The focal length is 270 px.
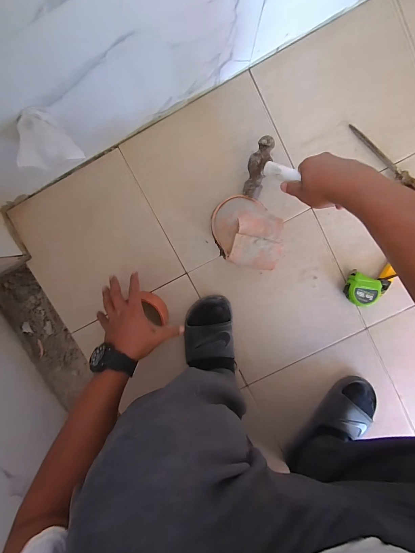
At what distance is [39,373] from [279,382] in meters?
0.551

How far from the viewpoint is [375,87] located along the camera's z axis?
51.2cm

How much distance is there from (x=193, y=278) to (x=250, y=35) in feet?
1.424

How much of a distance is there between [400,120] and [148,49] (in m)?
0.488

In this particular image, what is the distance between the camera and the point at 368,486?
38.7cm

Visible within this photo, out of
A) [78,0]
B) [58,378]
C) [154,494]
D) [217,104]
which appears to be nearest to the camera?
[154,494]

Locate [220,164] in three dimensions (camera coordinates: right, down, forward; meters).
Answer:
(0.028, -0.232, 0.550)

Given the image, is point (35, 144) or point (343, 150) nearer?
point (35, 144)

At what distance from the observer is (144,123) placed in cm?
52.4

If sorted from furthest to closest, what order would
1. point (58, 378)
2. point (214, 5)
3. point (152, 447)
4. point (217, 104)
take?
1. point (58, 378)
2. point (217, 104)
3. point (214, 5)
4. point (152, 447)

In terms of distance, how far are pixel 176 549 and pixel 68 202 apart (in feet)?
1.853

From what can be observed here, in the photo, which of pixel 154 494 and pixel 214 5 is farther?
pixel 214 5

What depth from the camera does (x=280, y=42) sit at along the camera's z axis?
1.607 ft

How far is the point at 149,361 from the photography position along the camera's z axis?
0.563 m

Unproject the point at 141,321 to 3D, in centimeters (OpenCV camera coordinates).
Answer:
(-11.5, 7.8, 46.4)

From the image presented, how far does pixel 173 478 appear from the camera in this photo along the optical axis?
182mm

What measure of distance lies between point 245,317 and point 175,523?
44.6cm

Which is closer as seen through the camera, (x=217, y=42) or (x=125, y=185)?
(x=217, y=42)

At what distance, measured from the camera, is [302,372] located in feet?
2.072

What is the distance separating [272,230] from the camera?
0.458 meters

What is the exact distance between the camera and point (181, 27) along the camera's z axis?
33.9 centimetres

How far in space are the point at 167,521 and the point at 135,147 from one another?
0.576 metres

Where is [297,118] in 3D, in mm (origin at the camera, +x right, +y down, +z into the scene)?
(179, -316, 532)
